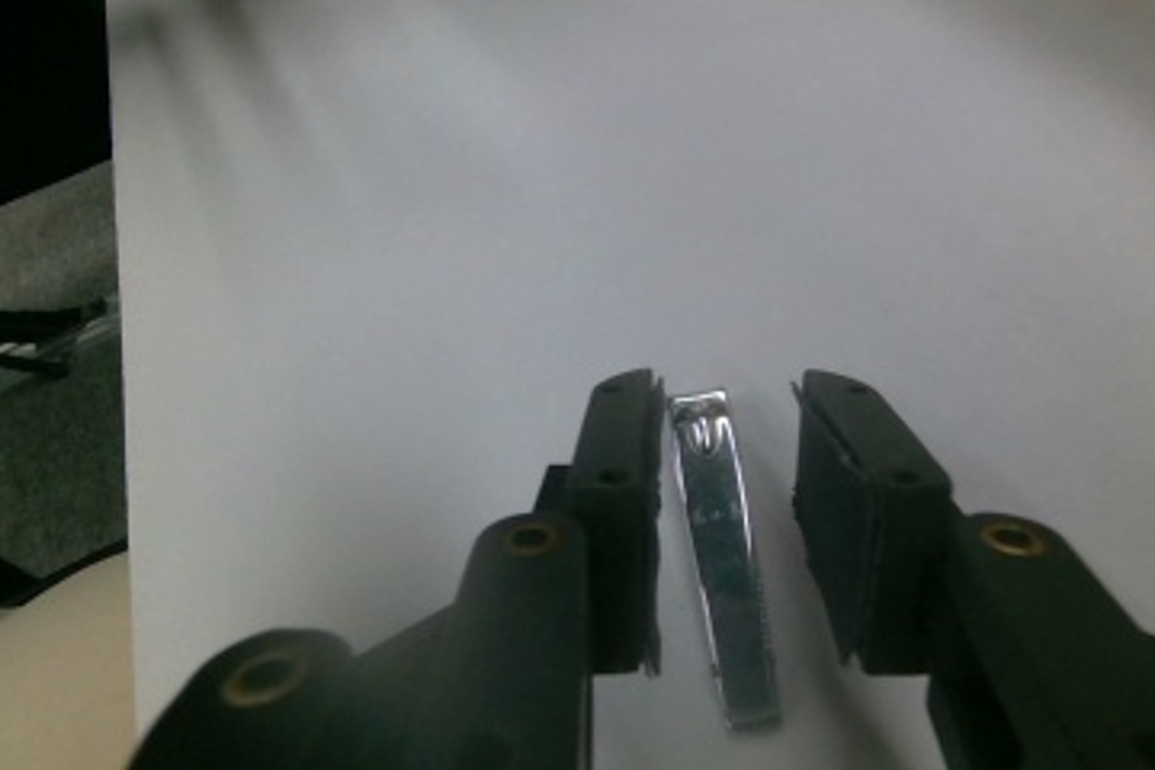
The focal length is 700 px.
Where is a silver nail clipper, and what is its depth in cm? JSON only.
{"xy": [723, 543], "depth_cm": 10.0}
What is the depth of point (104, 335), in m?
1.21
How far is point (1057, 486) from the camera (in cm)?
11.8
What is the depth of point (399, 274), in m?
0.17
